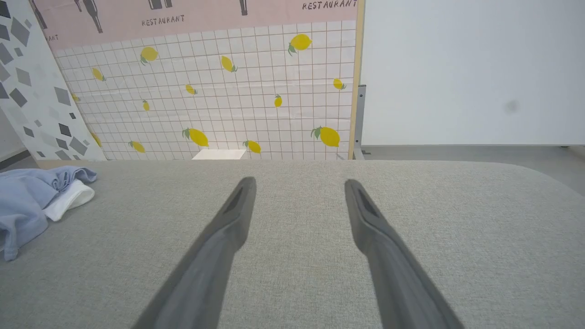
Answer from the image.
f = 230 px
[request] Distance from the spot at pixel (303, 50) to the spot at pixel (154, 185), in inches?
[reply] About 23.4 inches.
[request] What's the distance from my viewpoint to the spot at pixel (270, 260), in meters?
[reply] About 0.236 meters.
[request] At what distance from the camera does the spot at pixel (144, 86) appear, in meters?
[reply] About 0.859 meters.
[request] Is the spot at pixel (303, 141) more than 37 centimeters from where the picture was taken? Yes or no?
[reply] Yes.
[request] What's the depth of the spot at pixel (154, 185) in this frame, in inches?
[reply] About 14.8 inches.
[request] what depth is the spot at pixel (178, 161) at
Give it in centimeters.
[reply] About 45.7 centimeters.
